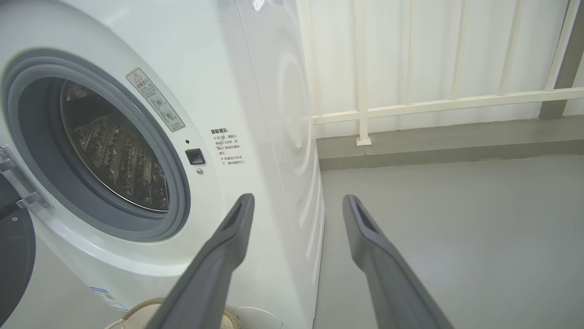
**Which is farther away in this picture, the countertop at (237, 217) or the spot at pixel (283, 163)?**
no countertop visible

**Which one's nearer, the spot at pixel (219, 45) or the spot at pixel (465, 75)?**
the spot at pixel (219, 45)

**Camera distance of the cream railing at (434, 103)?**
about 37.8 inches

